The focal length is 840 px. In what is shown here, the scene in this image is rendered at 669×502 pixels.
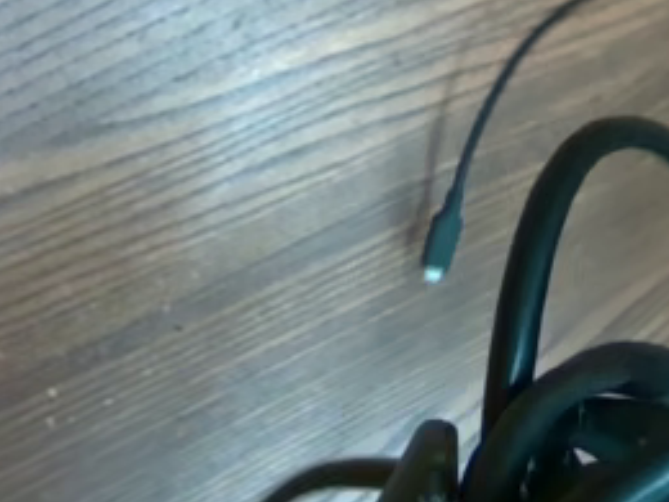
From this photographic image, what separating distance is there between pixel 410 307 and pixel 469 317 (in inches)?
1.09

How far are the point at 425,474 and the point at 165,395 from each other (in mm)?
279

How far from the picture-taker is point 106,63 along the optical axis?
33.0cm

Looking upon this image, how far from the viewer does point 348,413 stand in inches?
14.32

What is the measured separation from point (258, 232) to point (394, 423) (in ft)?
0.329

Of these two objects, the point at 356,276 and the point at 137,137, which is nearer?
the point at 137,137

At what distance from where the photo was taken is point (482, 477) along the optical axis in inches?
3.32

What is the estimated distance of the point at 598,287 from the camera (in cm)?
37.9

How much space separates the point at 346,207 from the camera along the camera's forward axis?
35.3 centimetres

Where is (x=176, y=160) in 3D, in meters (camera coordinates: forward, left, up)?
(0.339, 0.059, 0.035)

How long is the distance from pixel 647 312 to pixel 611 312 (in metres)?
0.020

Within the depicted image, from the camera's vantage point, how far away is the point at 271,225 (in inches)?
13.71

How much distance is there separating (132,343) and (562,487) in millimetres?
284

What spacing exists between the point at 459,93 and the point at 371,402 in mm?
137

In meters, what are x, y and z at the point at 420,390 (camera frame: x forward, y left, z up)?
(0.368, -0.038, -0.060)

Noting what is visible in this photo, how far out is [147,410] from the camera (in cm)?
34.8

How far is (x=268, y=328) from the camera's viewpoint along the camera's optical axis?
0.353m

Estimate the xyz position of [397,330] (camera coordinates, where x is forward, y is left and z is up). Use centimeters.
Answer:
(36.3, -2.8, -3.4)

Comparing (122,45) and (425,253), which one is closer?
(122,45)

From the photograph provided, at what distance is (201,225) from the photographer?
1.126ft
